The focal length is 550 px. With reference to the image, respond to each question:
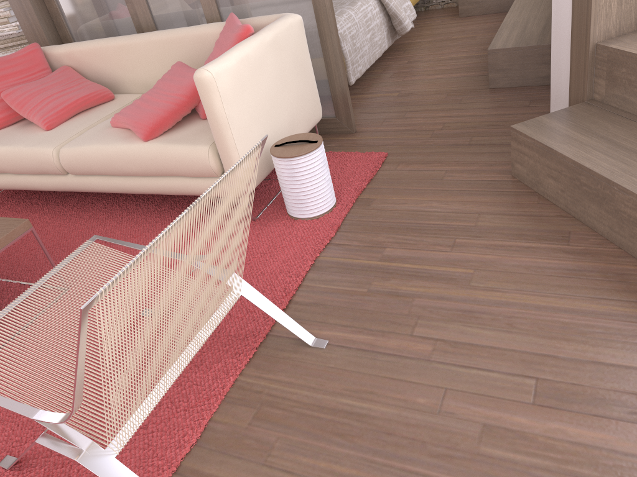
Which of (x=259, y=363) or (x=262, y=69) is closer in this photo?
(x=259, y=363)

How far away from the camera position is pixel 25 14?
3.74 metres

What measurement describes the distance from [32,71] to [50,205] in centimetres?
88

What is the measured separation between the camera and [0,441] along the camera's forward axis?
176 cm

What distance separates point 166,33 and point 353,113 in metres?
1.15

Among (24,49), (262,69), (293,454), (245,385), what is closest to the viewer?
(293,454)

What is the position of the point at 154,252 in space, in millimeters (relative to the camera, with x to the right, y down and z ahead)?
(-326, 28, 1096)

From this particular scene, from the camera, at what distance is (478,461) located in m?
1.37

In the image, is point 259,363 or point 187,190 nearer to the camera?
point 259,363

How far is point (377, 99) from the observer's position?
3.65 metres

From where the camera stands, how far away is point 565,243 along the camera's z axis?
6.56ft

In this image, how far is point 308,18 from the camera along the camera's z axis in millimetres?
2973

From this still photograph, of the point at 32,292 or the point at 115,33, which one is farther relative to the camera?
the point at 115,33

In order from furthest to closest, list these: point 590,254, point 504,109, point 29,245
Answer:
1. point 504,109
2. point 29,245
3. point 590,254

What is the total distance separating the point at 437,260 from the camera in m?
2.08

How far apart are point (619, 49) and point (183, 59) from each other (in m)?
2.20

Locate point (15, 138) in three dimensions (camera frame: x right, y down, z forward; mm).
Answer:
(-1699, -563, 3091)

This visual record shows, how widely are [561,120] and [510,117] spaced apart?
0.71 metres

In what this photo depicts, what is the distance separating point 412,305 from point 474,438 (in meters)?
0.56

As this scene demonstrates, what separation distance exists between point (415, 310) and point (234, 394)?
658mm

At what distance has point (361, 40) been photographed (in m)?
3.82

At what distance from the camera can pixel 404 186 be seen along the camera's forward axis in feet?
8.53

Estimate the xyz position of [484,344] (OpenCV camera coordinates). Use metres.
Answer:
(0.51, 0.32, 1.68)
